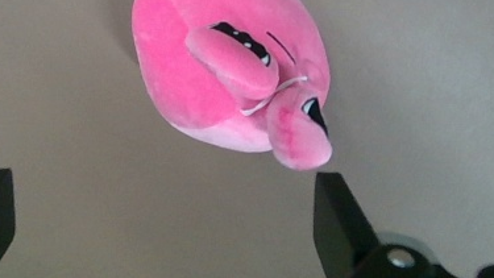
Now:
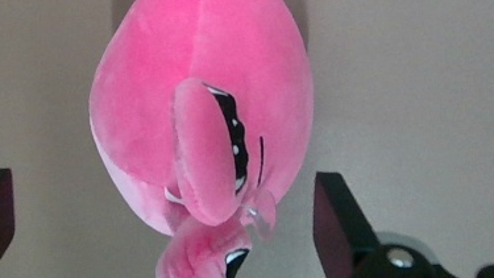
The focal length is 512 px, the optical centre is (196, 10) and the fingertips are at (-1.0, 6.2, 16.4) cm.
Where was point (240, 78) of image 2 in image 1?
[222, 10]
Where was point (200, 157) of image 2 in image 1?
[223, 60]
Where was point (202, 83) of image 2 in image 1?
[199, 29]
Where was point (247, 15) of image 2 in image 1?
out of view
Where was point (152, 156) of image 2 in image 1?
[216, 99]
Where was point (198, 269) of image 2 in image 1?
[291, 128]
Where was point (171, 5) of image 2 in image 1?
[152, 11]
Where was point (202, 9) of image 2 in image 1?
out of view
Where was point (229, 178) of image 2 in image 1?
[253, 60]
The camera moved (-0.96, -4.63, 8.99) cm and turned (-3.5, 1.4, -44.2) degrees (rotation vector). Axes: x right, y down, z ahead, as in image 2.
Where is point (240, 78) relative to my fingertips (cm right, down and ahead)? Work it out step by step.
In image 1: (222, 10)
Lens distortion: small
Without the rotation = (222, 10) rotated by (3.5, -1.4, 44.2) degrees = (215, -5)
Disparity in y = -5 - 78 = -83 px
Pixels from centre = -5 - 10 = -15 px
Depth = (focal length * move down - pixels from centre * move ahead) / disparity = (512 * (-4.63) - (-15) * 8.99) / (-83) = (-2370.56 - (-134.85)) / (-83) = -2235.71 / (-83) = 26.9 cm
Right of the camera = (x - centre x) * depth / focal length = (240 - 196) * 26.9 / 512 = 2.3 cm
Down from the camera = (y - centre y) * depth / focal length = (78 - 10) * 26.9 / 512 = 3.6 cm
From the fingertips = (right, down, depth) - fingertips = (2.3, 3.6, 26.9) - (-1.0, 6.2, 16.4) = (3.3, -2.6, 10.5) cm
Would the fingertips close on that exact spot? no
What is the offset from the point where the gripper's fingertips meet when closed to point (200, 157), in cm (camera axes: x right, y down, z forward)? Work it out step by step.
In image 1: (223, 60)
Lens distortion: small
Without the rotation = (223, 60) rotated by (3.5, -1.4, 44.2) degrees = (181, 32)
Disparity in y = 32 - 157 = -125 px
Pixels from centre = 32 - 10 = 22 px
Depth = (focal length * move down - pixels from centre * move ahead) / disparity = (512 * (-4.63) - 22 * 8.99) / (-125) = (-2370.56 - 197.78) / (-125) = -2568.34 / (-125) = 20.5 cm
Right of the camera = (x - centre x) * depth / focal length = (200 - 196) * 20.5 / 512 = 0.2 cm
Down from the camera = (y - centre y) * depth / focal length = (157 - 10) * 20.5 / 512 = 5.9 cm
From the fingertips = (right, down, depth) - fingertips = (0.2, 5.9, 20.5) - (-1.0, 6.2, 16.4) = (1.2, -0.3, 4.1) cm
Would the fingertips close on that exact spot? no
